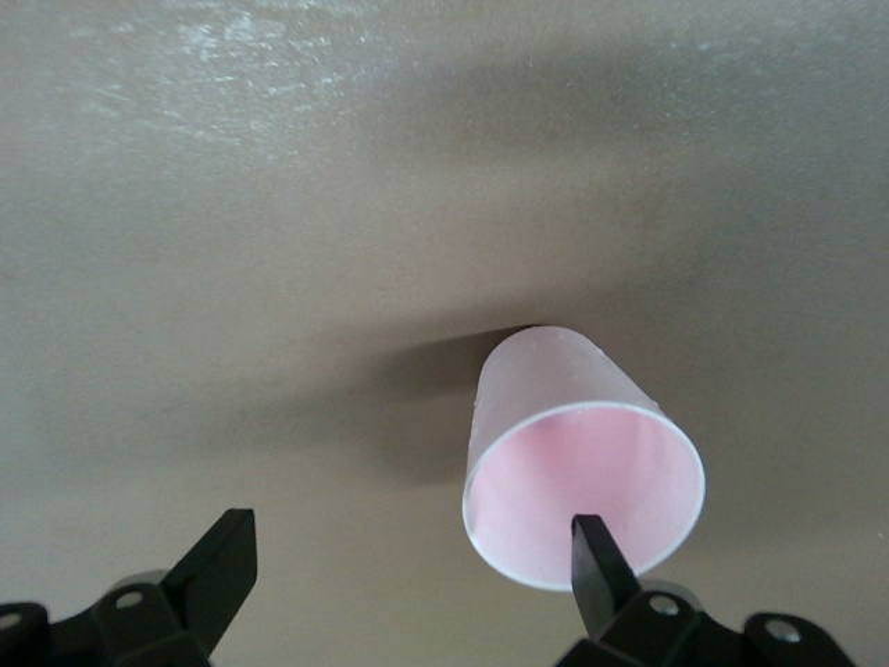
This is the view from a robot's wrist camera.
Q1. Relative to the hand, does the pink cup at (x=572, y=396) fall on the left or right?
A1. right

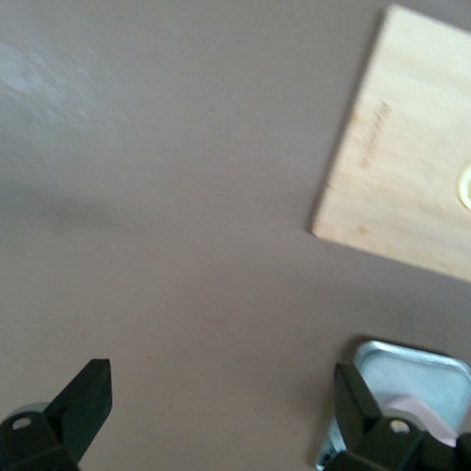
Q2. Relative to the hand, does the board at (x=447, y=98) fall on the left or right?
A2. right

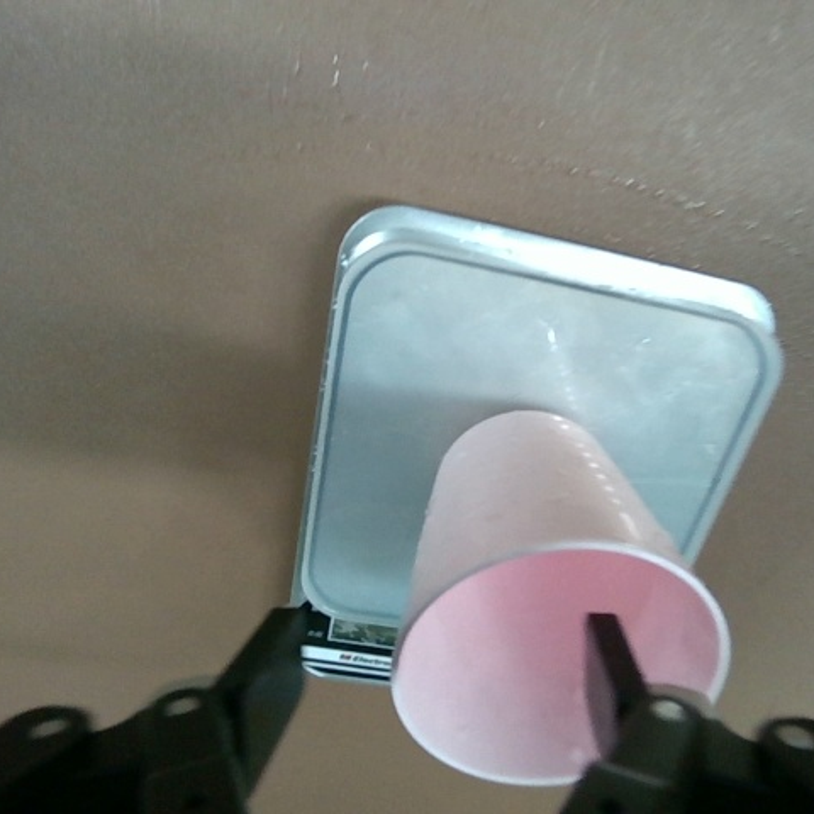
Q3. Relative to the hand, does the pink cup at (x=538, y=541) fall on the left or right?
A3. right

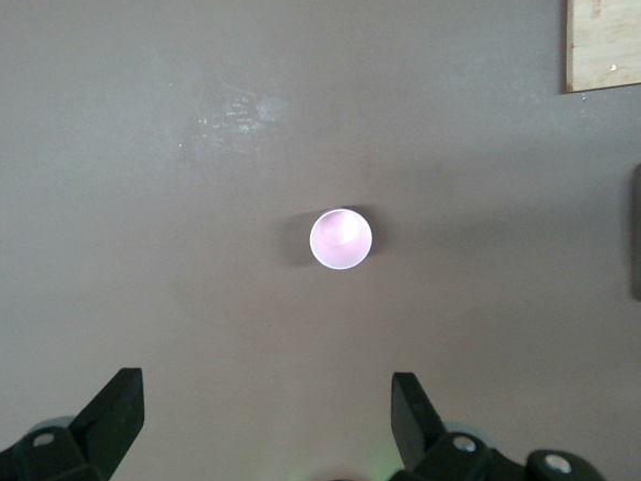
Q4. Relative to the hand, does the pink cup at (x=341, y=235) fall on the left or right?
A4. right

